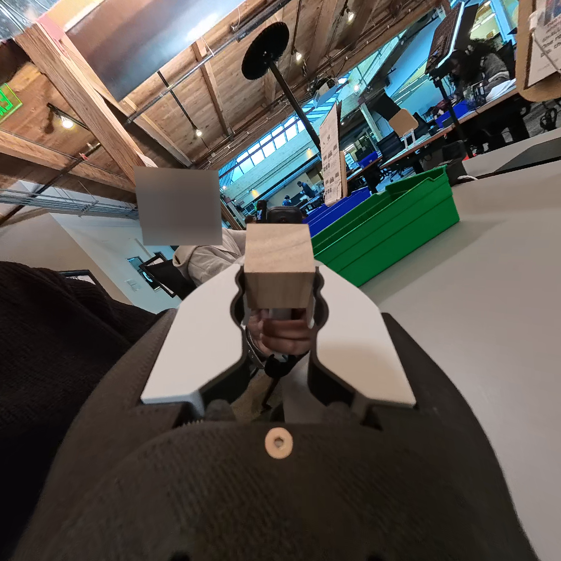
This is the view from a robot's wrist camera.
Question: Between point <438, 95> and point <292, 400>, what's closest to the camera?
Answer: point <292, 400>

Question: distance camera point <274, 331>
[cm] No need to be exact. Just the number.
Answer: 24

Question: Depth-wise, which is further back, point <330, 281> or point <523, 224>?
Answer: point <523, 224>

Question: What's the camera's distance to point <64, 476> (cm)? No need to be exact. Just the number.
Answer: 5

